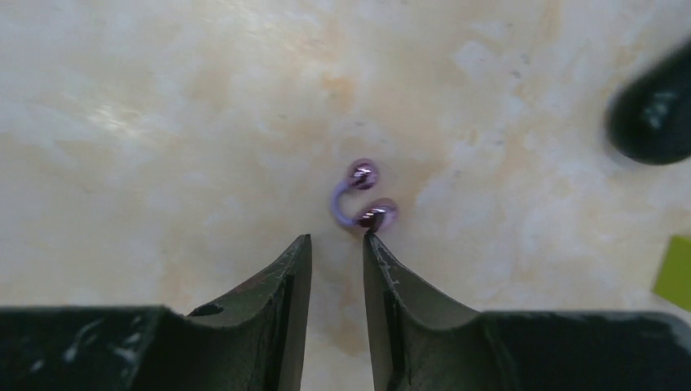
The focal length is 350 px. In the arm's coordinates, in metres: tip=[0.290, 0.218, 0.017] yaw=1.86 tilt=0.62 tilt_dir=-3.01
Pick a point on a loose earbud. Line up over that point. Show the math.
Loose earbud: at (358, 195)
Spot straight below the gripper: (335, 242)
Offset right in the image ≈ 0.010 m
Offset up in the image ≈ 0.020 m
Image right, in the arm's axes = (cos(yaw), sin(yaw)) = (cos(1.86), sin(1.86)) = (-0.285, 0.958)
Image up, in the arm's axes = (-sin(yaw), cos(yaw)) = (-0.958, -0.285)
Move = offset right × image right + offset up × image up = 0.010 × (-0.285, 0.958) + 0.020 × (-0.958, -0.285) = (-0.022, 0.004) m
New position = tip + move = (0.290, 0.218) + (-0.022, 0.004) = (0.268, 0.222) m
Distance to move = √((-0.022)² + 0.004²) = 0.022 m
Already lined up (within 0.02 m)? 0.022 ≥ 0.02, so no
